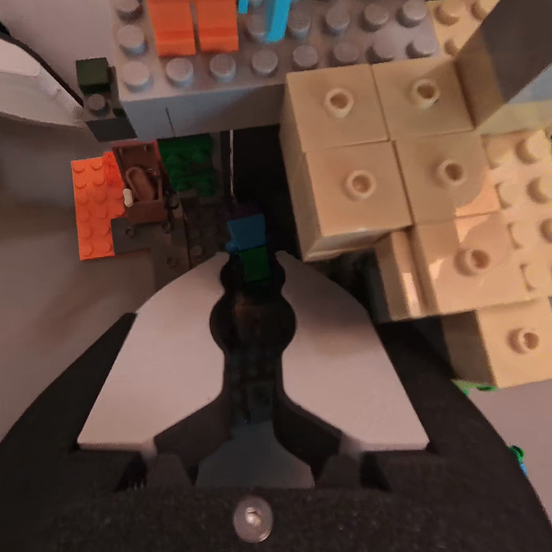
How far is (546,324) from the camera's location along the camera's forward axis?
0.073m

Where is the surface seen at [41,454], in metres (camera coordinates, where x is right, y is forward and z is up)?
(-0.042, 0.058, -0.032)

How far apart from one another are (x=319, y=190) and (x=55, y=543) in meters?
0.066

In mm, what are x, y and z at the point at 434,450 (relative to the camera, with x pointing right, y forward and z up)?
(29, 64, -32)

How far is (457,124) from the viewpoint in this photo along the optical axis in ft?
0.213

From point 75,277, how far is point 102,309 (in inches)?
0.75

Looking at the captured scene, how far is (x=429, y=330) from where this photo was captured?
0.088 meters

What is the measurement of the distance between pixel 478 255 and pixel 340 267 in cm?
4.9

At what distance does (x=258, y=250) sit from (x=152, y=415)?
0.241 feet

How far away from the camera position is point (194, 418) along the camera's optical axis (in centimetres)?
6.6

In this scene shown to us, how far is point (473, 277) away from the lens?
0.203ft

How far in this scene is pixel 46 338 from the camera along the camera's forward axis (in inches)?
5.55

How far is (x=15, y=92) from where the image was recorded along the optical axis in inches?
3.50

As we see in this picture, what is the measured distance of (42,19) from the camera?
0.168 metres

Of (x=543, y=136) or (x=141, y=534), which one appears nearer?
(x=141, y=534)

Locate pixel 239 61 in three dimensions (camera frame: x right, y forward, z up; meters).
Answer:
(-0.007, 0.066, 0.041)

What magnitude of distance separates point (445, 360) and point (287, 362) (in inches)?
1.48

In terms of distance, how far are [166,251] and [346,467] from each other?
0.118 metres

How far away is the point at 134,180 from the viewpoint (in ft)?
0.445
